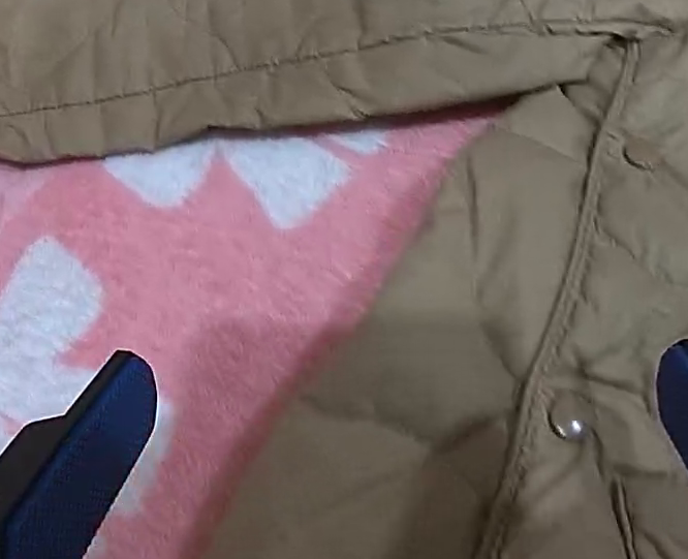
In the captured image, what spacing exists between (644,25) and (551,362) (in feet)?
0.50

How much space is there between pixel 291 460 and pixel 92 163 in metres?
0.14

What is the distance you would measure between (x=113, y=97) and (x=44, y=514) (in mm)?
198

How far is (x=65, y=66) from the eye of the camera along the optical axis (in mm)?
244

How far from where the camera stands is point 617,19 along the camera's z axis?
0.731 feet

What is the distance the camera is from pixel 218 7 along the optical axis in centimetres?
25.2

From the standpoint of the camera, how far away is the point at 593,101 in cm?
20.9

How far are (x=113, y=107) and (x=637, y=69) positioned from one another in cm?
20.6

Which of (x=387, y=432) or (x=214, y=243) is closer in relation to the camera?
(x=387, y=432)

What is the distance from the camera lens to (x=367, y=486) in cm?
15.2

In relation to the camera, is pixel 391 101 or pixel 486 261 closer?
pixel 486 261

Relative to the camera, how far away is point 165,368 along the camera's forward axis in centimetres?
19.5

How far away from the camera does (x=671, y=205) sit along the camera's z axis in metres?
0.18

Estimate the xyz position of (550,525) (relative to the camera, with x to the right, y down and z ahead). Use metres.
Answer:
(0.048, 0.062, 0.143)

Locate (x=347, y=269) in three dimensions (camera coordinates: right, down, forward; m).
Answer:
(0.001, -0.003, 0.209)

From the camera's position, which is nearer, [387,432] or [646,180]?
[387,432]

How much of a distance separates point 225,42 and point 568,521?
0.21m

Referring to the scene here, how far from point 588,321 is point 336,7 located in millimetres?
160

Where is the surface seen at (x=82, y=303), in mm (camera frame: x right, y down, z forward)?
(-90, 11, 206)

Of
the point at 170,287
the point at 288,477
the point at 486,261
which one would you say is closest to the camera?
the point at 288,477

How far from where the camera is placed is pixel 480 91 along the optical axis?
0.719 ft

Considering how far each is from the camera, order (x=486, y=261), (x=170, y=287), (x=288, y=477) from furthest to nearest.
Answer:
(x=170, y=287) → (x=486, y=261) → (x=288, y=477)

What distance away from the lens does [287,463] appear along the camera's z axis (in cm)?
15.6
